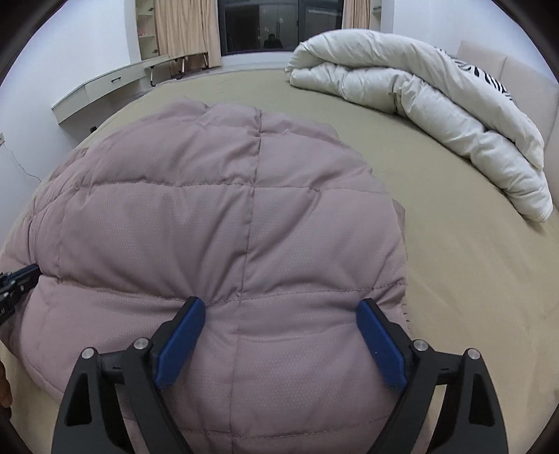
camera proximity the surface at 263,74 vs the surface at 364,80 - The surface at 364,80.
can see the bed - YES.
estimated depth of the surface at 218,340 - 96 mm.
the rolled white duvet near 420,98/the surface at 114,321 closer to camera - The surface at 114,321.
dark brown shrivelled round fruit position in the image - No dark brown shrivelled round fruit visible.
